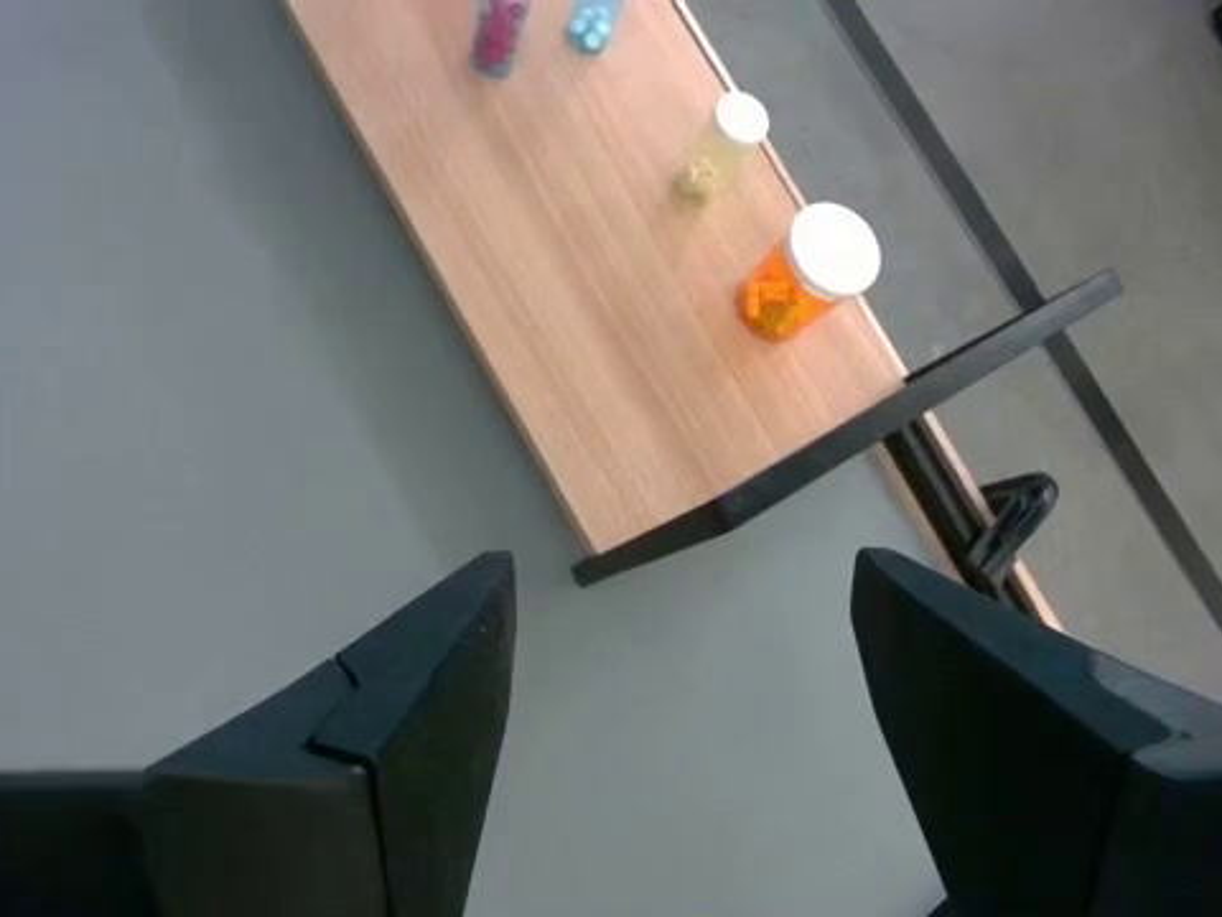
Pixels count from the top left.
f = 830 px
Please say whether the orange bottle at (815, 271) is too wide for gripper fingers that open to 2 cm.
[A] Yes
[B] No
A

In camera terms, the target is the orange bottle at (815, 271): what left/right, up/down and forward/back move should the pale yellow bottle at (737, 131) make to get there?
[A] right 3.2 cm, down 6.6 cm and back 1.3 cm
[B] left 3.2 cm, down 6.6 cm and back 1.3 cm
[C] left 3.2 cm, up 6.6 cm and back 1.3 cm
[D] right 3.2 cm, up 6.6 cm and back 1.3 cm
A

